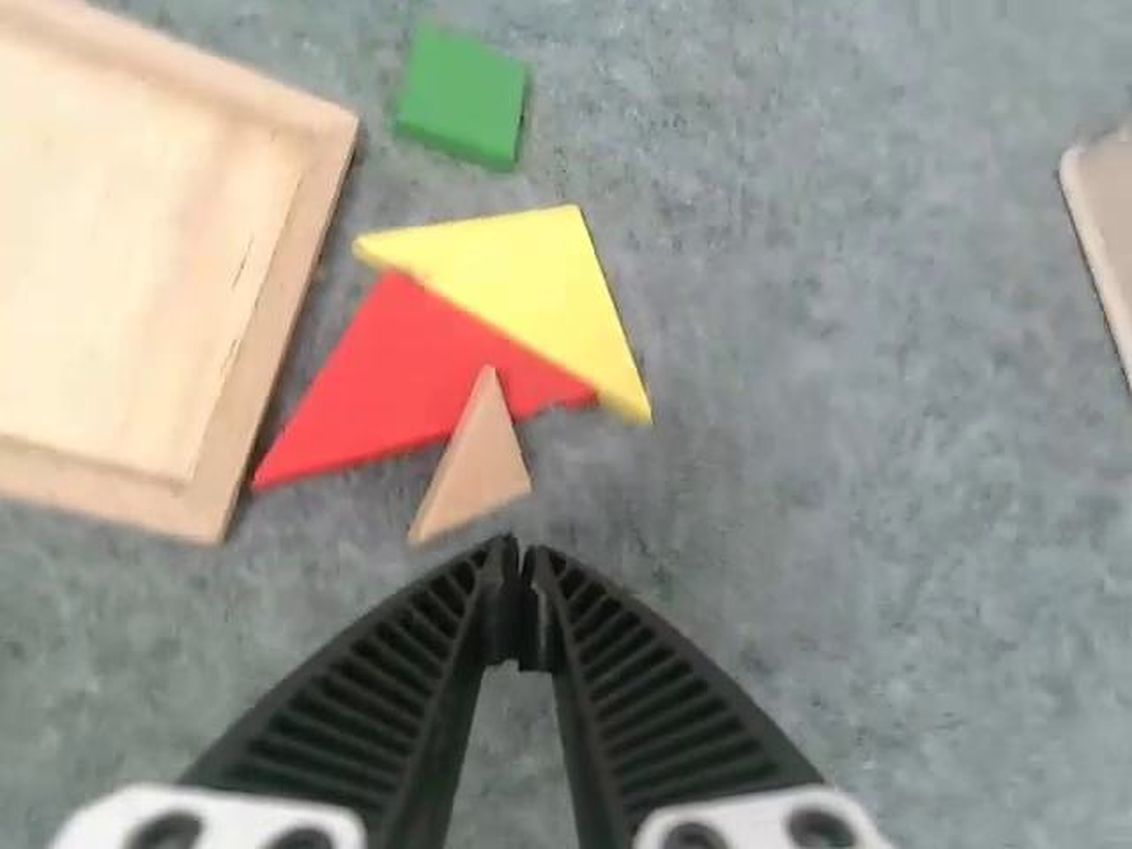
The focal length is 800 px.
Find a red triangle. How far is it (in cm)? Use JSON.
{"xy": [381, 404], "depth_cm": 20.6}
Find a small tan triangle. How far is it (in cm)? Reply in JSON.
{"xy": [474, 464], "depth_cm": 20.8}
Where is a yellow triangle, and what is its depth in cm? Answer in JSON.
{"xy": [522, 283], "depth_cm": 23.4}
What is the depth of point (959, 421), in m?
0.288
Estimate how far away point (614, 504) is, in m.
0.230
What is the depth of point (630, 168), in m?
0.265
